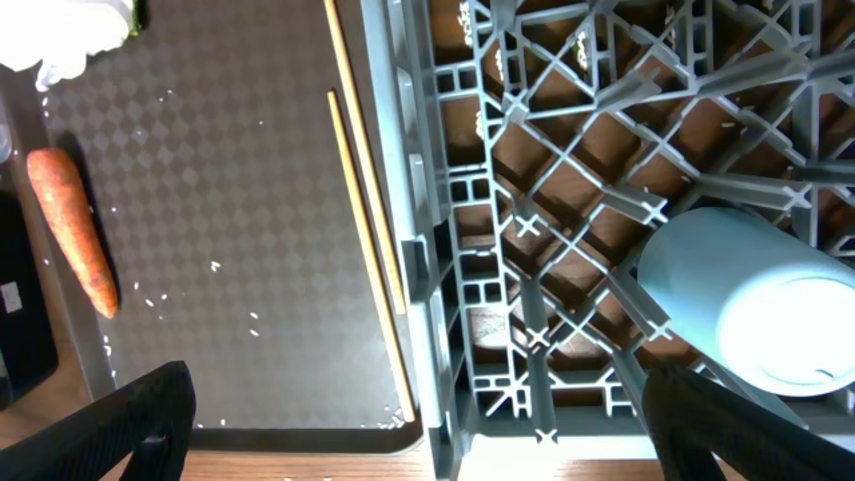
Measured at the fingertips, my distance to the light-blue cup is 15.1 cm.
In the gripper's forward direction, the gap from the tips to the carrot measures 22.5 cm.
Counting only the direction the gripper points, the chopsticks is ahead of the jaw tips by 20.7 cm.
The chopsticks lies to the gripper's left.
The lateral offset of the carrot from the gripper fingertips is 26.4 cm left.
